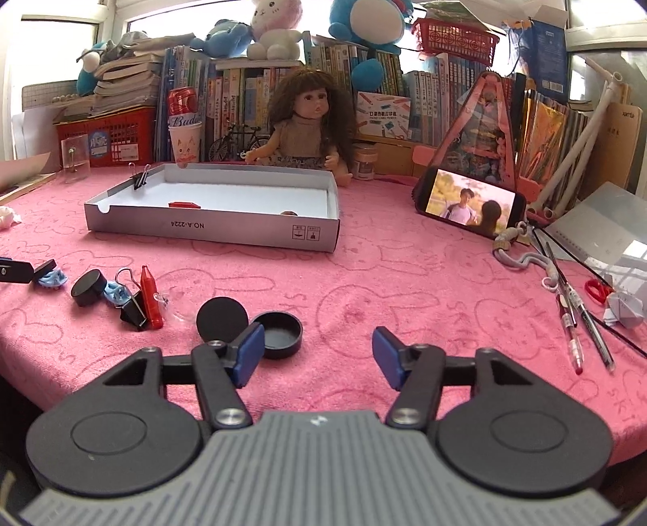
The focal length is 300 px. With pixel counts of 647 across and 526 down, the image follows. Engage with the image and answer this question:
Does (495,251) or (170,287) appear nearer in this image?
(170,287)

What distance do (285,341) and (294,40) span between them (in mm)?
708

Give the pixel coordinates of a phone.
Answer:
(471,199)

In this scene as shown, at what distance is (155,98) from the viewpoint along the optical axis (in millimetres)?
585

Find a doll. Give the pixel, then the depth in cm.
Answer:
(309, 122), 54.0 cm

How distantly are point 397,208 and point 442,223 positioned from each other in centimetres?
7.5

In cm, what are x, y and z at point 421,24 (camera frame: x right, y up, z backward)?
(24.2, 55.4, -52.5)

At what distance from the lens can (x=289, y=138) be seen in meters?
0.563

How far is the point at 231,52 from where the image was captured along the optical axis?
61.0cm

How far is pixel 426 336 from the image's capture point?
0.659 ft

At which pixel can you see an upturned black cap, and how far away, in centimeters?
(281, 334), 18.5 centimeters

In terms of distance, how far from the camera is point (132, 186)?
0.382m

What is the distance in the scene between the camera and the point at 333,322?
0.687 ft

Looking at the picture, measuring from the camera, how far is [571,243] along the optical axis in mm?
388

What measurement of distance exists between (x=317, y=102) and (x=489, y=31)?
0.481 metres

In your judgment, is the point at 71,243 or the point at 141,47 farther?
the point at 141,47

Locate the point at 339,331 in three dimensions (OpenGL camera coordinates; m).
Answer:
(0.014, -0.050, -0.201)

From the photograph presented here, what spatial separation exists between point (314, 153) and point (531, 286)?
44.2 cm

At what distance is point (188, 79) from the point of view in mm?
588

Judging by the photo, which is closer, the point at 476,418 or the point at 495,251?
the point at 476,418

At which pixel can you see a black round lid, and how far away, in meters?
(221, 320), 0.178 meters
